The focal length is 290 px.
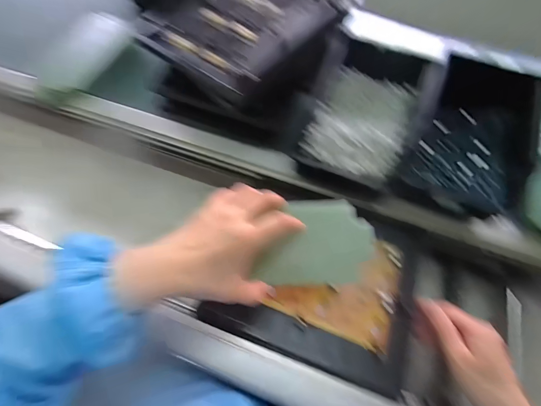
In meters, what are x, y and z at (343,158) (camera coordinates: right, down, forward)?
(0.112, -0.068, 0.440)

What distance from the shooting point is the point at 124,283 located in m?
0.24

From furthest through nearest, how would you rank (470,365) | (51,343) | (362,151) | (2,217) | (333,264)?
1. (2,217)
2. (362,151)
3. (333,264)
4. (470,365)
5. (51,343)

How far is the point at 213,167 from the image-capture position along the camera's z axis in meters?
0.55

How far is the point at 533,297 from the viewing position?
1.639ft

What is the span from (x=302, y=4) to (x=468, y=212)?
1.344ft

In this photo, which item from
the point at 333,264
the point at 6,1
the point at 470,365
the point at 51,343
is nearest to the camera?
the point at 51,343

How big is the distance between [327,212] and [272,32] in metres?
0.30

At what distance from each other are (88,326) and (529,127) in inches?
21.71

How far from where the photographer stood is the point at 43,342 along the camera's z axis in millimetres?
219

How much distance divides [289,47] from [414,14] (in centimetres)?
41.1

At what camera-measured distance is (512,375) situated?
28.0cm

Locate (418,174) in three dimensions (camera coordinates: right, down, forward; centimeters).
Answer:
(21.7, -4.2, 42.2)

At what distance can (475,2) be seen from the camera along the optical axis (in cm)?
53.0

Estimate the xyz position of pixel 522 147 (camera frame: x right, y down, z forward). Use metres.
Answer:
(0.348, -0.078, 0.399)

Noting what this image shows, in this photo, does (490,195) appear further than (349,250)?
Yes

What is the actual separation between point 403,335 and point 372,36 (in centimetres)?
52.6

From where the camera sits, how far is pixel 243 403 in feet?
0.96

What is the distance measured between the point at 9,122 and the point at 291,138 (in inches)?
31.18

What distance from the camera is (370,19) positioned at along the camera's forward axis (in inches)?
22.72

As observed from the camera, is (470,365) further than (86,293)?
Yes

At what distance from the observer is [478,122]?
487 mm
